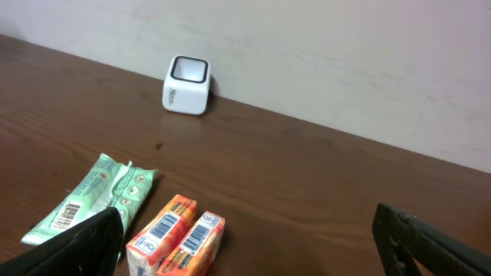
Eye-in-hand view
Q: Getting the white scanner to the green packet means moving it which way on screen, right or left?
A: left
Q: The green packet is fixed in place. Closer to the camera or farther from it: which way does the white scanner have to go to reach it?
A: closer
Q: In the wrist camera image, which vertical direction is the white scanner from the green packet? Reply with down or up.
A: up
